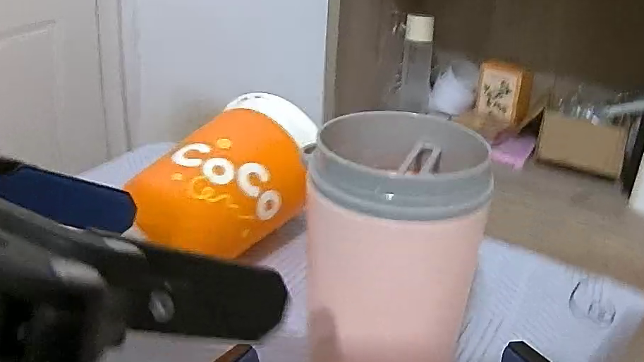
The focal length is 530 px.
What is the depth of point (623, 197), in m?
0.606
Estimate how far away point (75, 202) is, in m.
0.162
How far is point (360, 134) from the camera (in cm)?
17.6
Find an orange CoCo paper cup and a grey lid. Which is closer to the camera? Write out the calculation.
Orange CoCo paper cup: pixel (234, 181), depth: about 25.3 cm
Grey lid: pixel (394, 177), depth: about 14.7 cm
Depths: 14.7 < 25.3
Closer to the camera: grey lid
